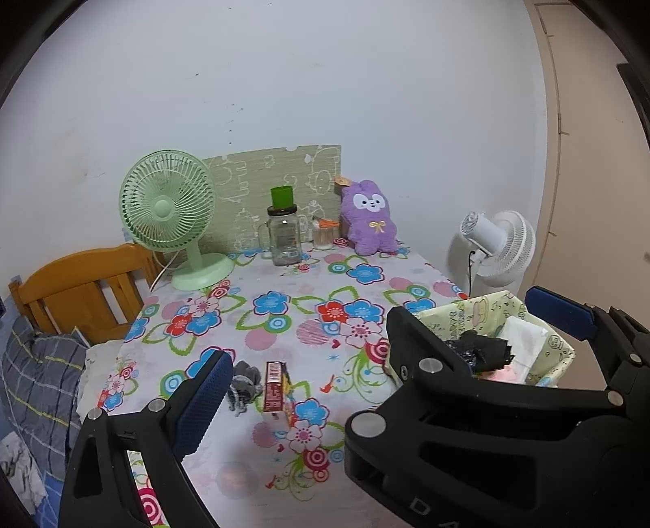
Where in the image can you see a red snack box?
[274, 385]

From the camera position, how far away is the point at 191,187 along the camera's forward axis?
39.9cm

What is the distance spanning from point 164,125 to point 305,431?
0.759 meters

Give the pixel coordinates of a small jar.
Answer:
[323,235]

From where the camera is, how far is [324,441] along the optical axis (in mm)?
243

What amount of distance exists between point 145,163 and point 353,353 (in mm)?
507

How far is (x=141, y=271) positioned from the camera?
0.633 meters

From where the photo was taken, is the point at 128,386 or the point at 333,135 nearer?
the point at 128,386

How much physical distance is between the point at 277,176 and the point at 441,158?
21.60 inches

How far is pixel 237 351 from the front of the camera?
0.369 m

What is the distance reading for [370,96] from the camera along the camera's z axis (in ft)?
1.863

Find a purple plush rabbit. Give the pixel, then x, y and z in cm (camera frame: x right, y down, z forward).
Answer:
(369, 223), at (10.9, -15.5, 62.8)

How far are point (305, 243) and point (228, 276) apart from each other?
10.14 inches

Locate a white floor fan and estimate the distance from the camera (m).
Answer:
(497, 247), 0.705 m

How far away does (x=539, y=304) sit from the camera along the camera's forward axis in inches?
4.57

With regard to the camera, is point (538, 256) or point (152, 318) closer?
point (152, 318)

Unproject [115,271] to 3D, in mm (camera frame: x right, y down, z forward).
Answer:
(-671, -40, 578)

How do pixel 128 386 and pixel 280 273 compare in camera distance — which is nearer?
pixel 128 386

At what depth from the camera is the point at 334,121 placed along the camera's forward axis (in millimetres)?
592

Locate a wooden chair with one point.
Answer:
(81, 288)

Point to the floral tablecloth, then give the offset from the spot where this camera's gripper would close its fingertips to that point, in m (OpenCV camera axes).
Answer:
(284,308), offset (-0.081, 0.011, 0.332)

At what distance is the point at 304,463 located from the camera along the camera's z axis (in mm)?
218

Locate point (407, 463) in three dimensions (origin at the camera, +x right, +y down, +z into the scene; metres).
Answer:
(0.017, 0.037, 0.040)
